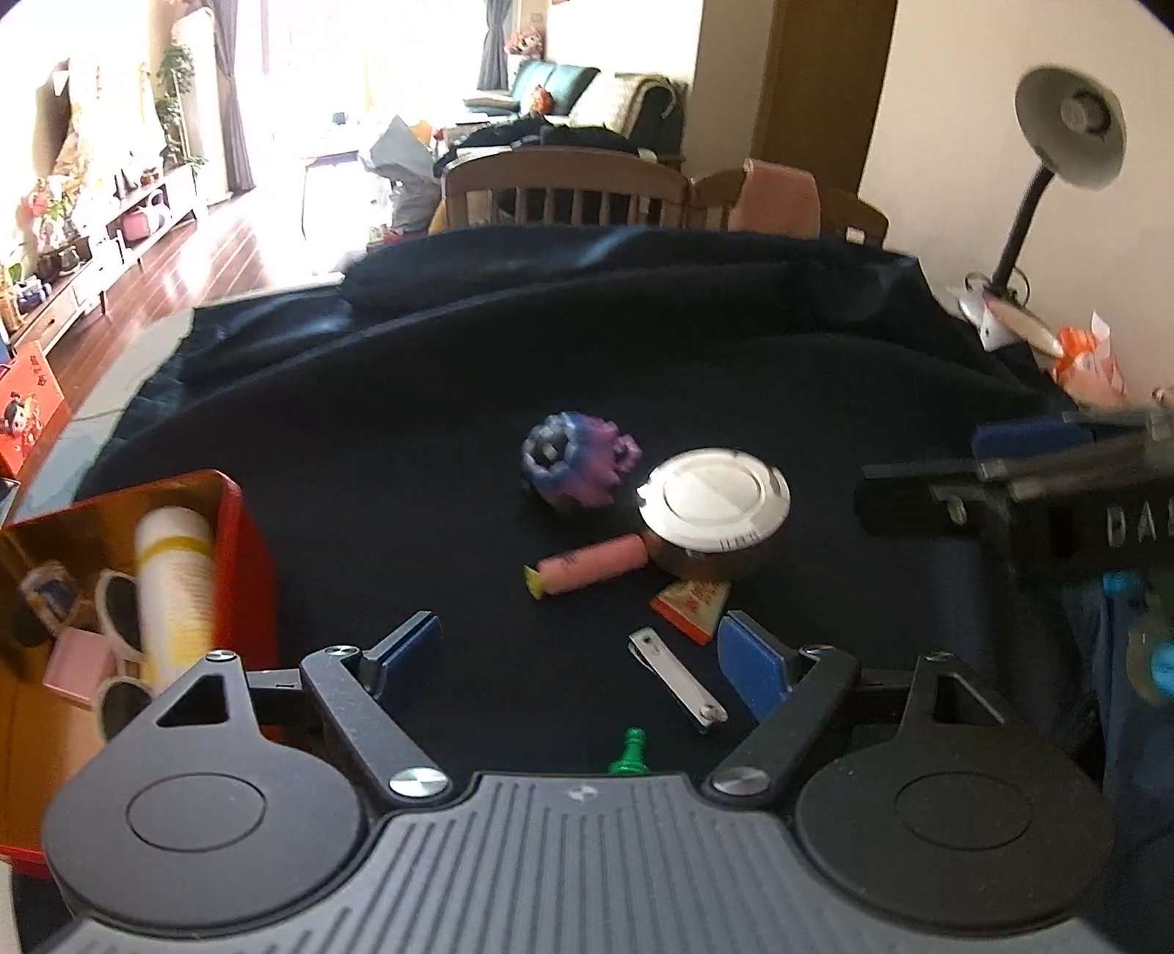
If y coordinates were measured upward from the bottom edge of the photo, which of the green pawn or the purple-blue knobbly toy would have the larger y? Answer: the purple-blue knobbly toy
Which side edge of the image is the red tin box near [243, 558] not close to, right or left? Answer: right
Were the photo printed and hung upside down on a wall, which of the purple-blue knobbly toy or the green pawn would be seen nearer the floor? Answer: the purple-blue knobbly toy
